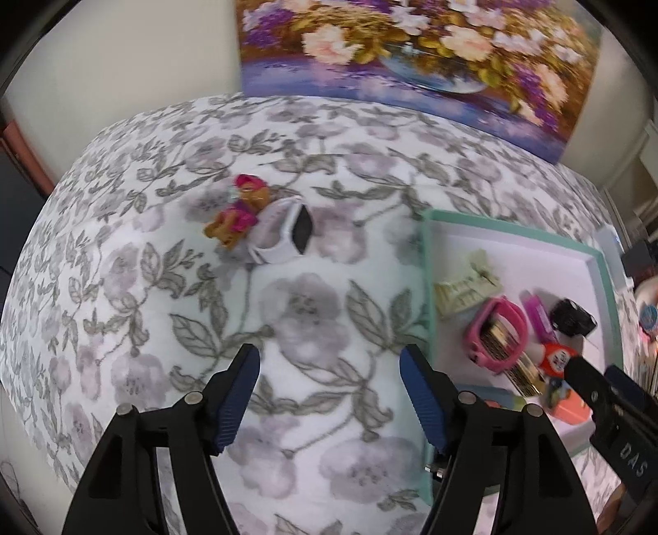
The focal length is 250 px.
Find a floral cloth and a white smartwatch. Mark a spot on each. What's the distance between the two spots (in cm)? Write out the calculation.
Floral cloth: at (124, 305), depth ≈ 19.3 cm
White smartwatch: at (279, 236), depth ≈ 20.5 cm
Offset across the image ≈ 17.6 cm
Depth offset = 20.5 - 19.3 = 1.2 cm
Straight-line distance = √(offset across the image² + depth offset²) = √(17.6² + 1.2²) = 17.6 cm
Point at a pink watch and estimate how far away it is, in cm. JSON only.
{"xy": [499, 363], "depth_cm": 14.2}
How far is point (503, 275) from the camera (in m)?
0.202
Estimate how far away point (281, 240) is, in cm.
18.9
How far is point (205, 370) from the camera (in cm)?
17.4
